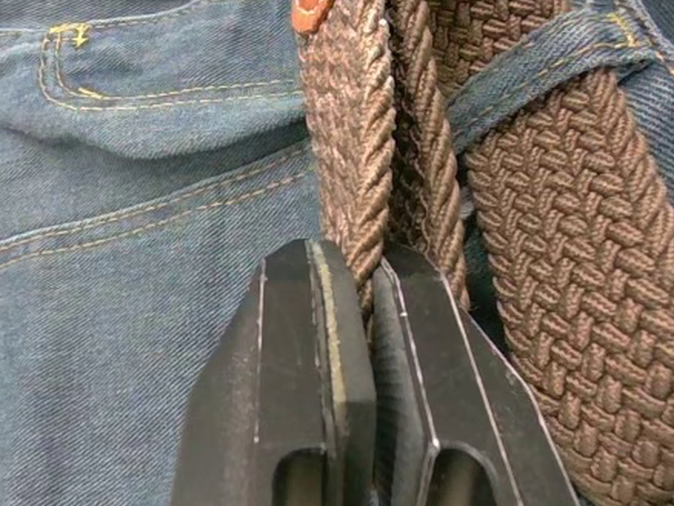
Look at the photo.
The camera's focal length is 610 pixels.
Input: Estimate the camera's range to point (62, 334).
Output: roughly 19.0 cm
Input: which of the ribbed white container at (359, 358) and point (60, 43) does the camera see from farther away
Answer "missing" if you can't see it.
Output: missing
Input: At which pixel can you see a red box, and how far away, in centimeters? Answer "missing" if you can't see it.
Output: missing
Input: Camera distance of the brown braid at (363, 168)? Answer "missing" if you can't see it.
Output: roughly 9.5 cm
